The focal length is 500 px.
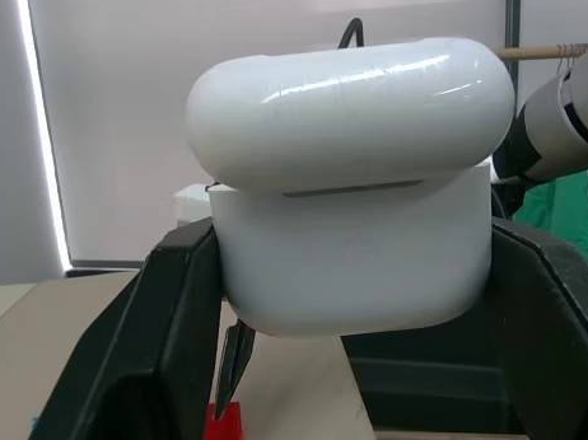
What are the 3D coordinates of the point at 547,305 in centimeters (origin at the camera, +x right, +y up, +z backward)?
(3.5, -1.2, -6.9)

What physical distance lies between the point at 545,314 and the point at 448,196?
0.080 feet

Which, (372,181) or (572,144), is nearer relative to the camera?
(372,181)

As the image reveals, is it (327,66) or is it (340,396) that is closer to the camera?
(327,66)

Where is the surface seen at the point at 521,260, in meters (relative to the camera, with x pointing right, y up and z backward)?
(0.036, -0.006, -0.079)

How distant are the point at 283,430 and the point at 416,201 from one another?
29.7 cm

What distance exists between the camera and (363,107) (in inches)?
2.79

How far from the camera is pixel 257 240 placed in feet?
0.287

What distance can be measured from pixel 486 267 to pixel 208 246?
1.93 inches

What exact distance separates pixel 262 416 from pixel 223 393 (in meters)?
0.047

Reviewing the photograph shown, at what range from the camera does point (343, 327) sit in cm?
9.0

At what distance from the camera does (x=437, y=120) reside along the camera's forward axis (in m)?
0.071

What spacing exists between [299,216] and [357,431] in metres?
0.293

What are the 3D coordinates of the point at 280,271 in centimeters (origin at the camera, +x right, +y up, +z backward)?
(-0.2, -0.9, -8.8)

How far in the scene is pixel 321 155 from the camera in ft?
0.241

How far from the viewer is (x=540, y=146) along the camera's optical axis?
34.3 centimetres

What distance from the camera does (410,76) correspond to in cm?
7.1

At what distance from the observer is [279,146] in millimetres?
73

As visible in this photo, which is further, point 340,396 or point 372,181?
point 340,396

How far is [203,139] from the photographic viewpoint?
75 mm
